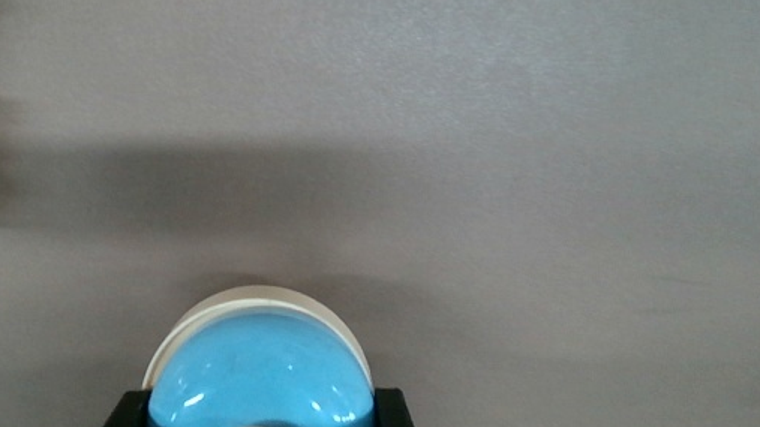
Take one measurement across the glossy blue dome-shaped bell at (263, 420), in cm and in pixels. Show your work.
Actual size ≈ 5.2 cm
Opposite edges: (151, 426), (372, 415)
Apparent size = sqrt((372 - 151)^2 + (426 - 415)^2) = 221 px
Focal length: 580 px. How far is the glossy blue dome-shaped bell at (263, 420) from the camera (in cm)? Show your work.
Depth = focal length * actual size / apparent size = 580 * 5.2 / 221 = 13.6 cm
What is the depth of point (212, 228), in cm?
19.0
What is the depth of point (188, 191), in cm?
18.8
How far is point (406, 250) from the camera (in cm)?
18.9
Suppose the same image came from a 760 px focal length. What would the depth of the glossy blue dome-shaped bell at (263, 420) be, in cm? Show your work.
Depth = focal length * actual size / apparent size = 760 * 5.2 / 221 = 17.9 cm
